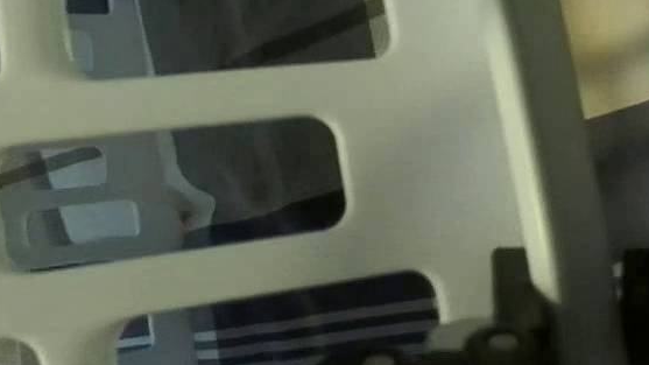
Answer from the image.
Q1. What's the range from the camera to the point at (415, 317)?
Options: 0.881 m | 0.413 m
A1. 0.413 m

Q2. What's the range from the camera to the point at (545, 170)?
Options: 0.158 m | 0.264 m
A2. 0.158 m

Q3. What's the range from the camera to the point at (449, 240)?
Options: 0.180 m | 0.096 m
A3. 0.180 m

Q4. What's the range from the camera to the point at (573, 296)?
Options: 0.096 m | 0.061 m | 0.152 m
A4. 0.152 m

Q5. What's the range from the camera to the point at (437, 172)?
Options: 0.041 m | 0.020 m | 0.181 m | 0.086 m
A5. 0.181 m

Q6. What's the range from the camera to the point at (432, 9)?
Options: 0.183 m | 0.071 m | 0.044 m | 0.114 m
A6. 0.183 m

